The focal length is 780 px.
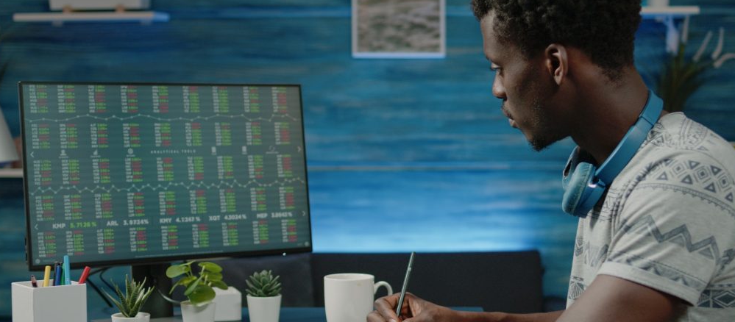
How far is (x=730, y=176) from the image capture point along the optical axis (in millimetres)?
1012

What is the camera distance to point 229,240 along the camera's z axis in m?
1.72

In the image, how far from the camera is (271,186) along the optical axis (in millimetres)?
1784

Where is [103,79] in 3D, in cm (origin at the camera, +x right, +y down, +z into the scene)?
(-124, -38, 364)

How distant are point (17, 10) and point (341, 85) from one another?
1.62 m

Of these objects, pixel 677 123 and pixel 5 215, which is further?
pixel 5 215

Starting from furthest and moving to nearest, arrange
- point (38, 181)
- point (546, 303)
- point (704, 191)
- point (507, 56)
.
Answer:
point (546, 303)
point (38, 181)
point (507, 56)
point (704, 191)

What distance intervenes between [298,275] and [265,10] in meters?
1.25

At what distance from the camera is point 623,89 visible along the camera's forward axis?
44.1 inches

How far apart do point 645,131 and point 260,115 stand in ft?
3.13

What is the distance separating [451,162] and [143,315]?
91.9 inches

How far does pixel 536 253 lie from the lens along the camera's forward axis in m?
3.52

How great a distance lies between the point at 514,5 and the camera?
113 cm

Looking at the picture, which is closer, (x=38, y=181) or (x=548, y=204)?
(x=38, y=181)

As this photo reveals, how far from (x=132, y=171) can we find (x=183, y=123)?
6.2 inches

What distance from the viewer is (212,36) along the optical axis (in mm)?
3651

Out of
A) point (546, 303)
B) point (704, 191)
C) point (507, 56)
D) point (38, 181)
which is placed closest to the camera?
point (704, 191)

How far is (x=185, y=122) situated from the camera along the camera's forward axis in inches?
67.8

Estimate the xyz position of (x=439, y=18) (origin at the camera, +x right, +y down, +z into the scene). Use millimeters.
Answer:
(328, -649, 3569)

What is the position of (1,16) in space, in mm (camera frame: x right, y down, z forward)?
(-1767, -699, 3743)

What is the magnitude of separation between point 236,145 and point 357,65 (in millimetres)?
1910

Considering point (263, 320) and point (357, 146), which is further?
point (357, 146)

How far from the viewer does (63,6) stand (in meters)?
3.56
